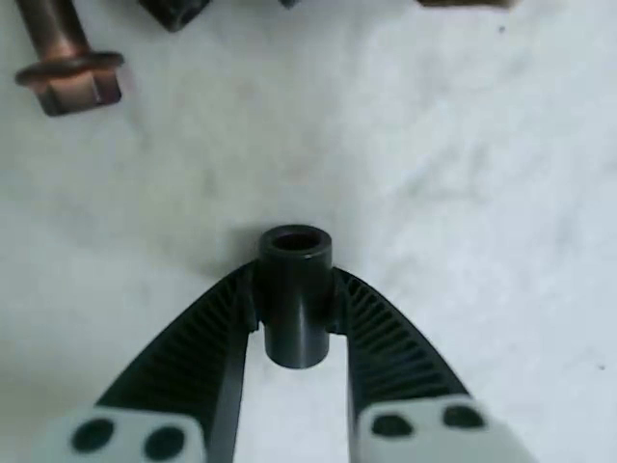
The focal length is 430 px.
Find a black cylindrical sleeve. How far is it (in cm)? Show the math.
Pixel: (295, 309)
Edges: (294, 225), (294, 368)
Size in pixels = 368 - 225 = 143 px
Actual size ~ 4.3 cm
Distance from the camera = focal length * actual size / size in pixels = 430 * 4.3 / 143 = 12.9 cm
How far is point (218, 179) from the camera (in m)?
0.124
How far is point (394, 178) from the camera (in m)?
0.125
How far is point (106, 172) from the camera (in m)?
0.122
